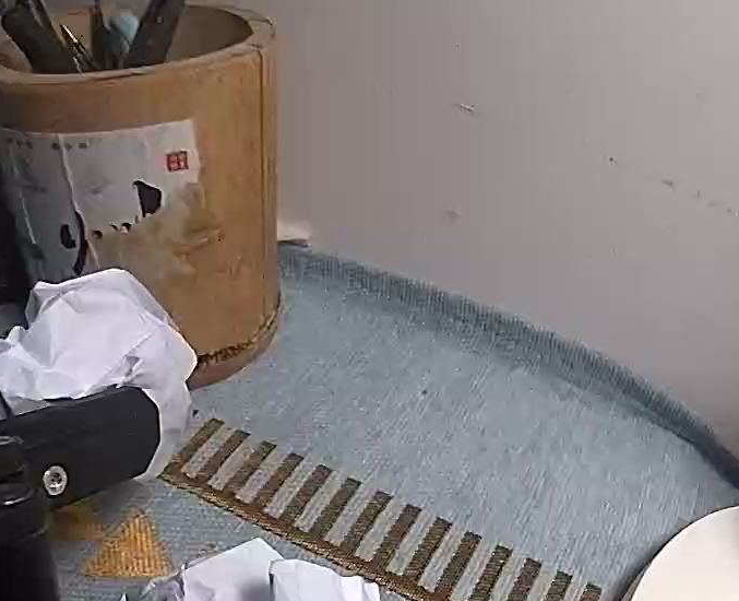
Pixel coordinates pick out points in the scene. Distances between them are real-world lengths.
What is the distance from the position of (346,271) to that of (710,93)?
15.8 centimetres

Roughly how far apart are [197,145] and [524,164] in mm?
106

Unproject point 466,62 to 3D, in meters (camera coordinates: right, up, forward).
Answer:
(0.033, 0.079, 0.210)

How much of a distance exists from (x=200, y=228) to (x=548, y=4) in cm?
12.7

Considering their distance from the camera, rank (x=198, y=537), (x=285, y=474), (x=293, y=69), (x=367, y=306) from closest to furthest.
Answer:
(x=198, y=537), (x=285, y=474), (x=293, y=69), (x=367, y=306)

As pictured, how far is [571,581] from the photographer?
0.613ft

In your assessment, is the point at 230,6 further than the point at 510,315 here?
No

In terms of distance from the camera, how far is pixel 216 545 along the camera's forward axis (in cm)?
18.4

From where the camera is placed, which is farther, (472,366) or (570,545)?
(472,366)

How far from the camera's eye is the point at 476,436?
0.749ft

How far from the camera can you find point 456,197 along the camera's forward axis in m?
0.239

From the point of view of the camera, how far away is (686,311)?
0.218 meters

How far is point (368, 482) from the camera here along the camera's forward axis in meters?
0.209

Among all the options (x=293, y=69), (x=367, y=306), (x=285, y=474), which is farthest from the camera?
(x=367, y=306)

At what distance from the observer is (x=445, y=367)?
25.2cm

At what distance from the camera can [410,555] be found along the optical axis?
18.9cm

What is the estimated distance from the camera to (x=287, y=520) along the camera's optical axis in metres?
0.195

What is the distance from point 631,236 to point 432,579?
0.129 m

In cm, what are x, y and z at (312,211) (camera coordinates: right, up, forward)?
(-2.2, 3.6, 26.9)

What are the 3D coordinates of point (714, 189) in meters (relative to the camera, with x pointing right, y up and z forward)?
(0.109, 0.042, 0.193)

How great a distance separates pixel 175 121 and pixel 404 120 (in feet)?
0.284

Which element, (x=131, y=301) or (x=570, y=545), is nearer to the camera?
(x=131, y=301)

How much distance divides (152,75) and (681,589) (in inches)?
7.96
